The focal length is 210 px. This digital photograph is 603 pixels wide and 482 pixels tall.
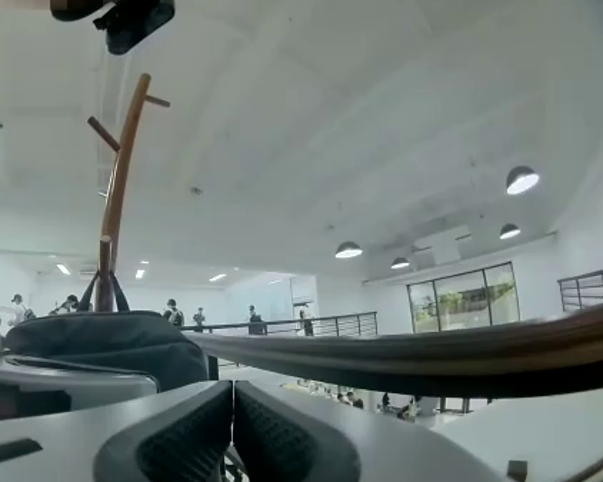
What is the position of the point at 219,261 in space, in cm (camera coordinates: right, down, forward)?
(-197.3, 45.9, 496.3)

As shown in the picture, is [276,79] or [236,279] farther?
[236,279]

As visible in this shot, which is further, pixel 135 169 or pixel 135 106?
pixel 135 169

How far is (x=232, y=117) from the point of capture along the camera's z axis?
2675 mm

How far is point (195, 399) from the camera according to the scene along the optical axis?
0.069 meters

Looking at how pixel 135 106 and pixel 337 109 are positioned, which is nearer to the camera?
pixel 135 106

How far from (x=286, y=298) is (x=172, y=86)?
5.543 m

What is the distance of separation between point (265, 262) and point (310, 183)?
89.48 inches

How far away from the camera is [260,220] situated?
5.066m

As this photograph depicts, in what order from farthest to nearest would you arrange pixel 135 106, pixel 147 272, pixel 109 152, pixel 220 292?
pixel 220 292, pixel 147 272, pixel 109 152, pixel 135 106

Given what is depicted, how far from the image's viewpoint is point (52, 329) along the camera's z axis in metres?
0.123

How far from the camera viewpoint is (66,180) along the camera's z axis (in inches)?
83.97

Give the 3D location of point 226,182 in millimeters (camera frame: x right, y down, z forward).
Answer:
(-1355, -1140, 3889)

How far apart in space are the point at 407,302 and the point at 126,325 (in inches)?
319.73

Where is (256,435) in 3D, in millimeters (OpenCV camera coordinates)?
(-15, 91, 76)

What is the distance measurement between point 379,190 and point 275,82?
10.471 ft

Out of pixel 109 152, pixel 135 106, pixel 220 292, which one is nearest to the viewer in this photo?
pixel 135 106

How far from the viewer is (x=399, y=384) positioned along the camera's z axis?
0.257 m

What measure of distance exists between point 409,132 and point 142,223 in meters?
5.262

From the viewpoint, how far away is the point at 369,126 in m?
3.323

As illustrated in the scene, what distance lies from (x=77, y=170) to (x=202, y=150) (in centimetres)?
201.2

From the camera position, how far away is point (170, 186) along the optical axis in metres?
3.495

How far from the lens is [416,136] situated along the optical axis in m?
3.540
